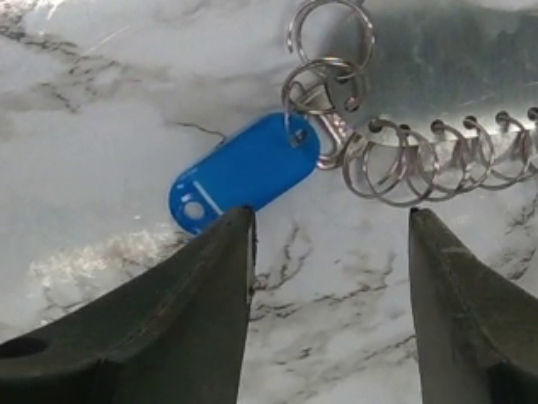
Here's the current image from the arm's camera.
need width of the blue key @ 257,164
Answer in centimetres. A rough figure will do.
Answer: Approximately 2 centimetres.
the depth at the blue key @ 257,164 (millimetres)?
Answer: Approximately 193 millimetres.
